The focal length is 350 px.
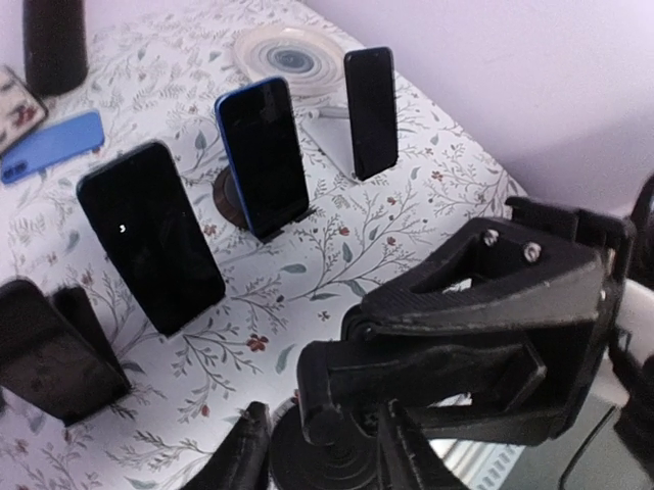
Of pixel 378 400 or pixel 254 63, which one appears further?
pixel 254 63

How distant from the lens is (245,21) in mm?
542

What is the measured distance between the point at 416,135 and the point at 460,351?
1.491 feet

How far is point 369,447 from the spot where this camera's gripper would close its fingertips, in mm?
212

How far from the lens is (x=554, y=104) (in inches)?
17.34

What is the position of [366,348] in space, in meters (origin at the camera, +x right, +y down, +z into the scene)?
(0.012, 0.031, 0.095)

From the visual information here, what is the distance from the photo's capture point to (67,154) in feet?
1.076

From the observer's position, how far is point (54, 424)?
0.696ft

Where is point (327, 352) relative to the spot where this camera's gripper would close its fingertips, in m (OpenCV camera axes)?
(0.001, -0.020, 0.000)

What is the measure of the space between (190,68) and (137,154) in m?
0.324

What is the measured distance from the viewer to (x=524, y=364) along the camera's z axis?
0.098 metres

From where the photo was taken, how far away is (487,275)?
0.426ft

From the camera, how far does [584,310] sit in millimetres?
91

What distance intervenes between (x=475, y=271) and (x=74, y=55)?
514mm

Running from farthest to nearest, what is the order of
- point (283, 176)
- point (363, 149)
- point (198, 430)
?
1. point (363, 149)
2. point (283, 176)
3. point (198, 430)

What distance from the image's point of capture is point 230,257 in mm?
333

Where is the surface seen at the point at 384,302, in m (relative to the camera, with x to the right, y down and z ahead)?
(0.018, 0.019, 0.102)

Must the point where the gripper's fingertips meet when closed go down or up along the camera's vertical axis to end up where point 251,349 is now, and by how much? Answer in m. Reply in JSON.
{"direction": "down", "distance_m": 0.046}

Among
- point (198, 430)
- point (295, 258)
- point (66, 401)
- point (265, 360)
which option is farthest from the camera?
point (295, 258)

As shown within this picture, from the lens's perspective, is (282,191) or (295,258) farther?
(295,258)

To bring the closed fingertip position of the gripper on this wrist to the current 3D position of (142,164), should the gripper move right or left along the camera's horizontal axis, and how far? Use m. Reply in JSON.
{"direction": "left", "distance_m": 0.120}

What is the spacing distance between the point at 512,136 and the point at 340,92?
305 mm

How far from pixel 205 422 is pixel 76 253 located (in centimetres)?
20.6

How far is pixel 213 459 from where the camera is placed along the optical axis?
62 millimetres

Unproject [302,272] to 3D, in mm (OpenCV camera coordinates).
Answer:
(-21, 32, 347)

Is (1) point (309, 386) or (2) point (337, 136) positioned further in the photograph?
(2) point (337, 136)

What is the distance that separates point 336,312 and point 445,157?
300 mm
